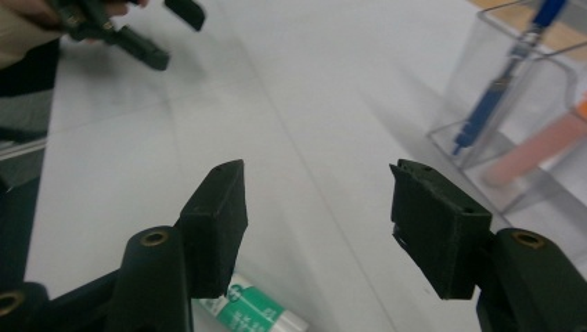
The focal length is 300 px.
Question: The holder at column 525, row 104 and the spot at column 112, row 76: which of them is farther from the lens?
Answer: It would be the spot at column 112, row 76.

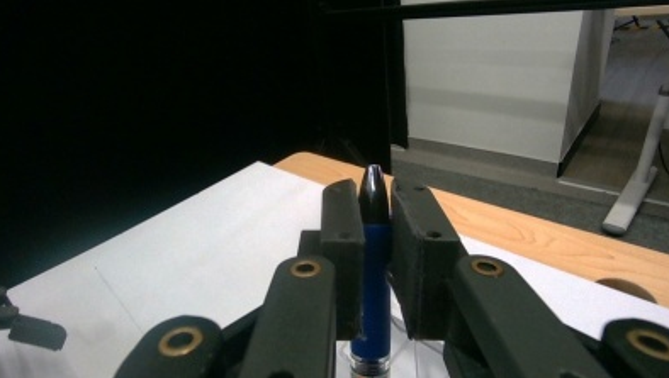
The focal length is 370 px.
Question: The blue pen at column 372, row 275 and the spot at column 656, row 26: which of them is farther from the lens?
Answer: It would be the spot at column 656, row 26.

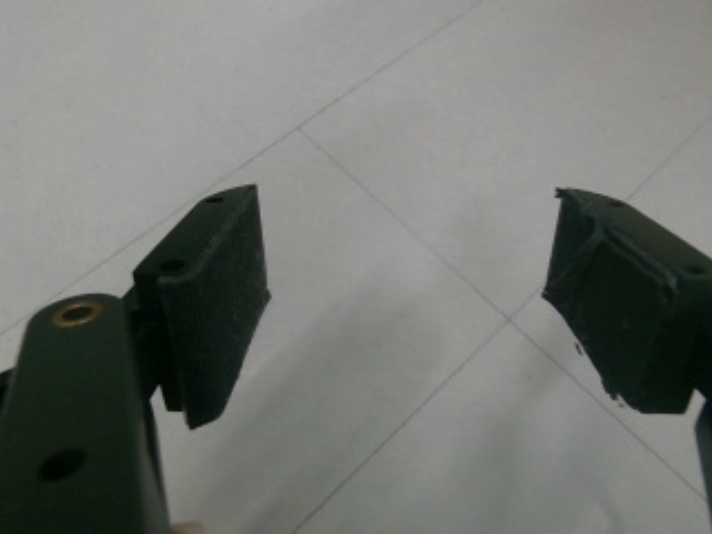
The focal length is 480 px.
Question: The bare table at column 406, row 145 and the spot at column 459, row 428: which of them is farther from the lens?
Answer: It would be the bare table at column 406, row 145.

